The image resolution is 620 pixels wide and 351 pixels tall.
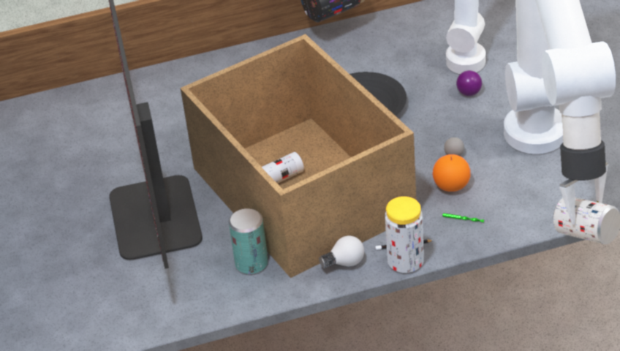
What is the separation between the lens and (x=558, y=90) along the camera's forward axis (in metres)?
2.68

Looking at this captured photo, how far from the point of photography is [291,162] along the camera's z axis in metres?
3.08

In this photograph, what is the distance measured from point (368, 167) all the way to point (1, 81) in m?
0.98

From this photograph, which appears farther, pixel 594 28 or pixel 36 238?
pixel 594 28

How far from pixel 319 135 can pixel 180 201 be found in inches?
13.69

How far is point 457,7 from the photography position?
3.24 metres

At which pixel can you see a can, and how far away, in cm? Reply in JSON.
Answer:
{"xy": [588, 221], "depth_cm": 278.5}

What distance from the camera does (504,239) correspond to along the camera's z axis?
9.615 feet

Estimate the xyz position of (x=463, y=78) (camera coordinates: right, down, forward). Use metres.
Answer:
(0.336, -0.212, 3.236)

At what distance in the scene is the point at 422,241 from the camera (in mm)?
2859

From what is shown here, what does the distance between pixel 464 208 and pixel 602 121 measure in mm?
402

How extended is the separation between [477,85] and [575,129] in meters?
0.53

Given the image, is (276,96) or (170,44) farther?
(170,44)

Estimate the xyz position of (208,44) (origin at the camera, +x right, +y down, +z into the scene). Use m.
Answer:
(-0.238, -0.304, 3.452)

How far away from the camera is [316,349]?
3951mm

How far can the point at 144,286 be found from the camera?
9.545 ft

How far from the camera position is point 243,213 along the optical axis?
112.74 inches

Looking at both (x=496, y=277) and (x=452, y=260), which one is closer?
(x=452, y=260)
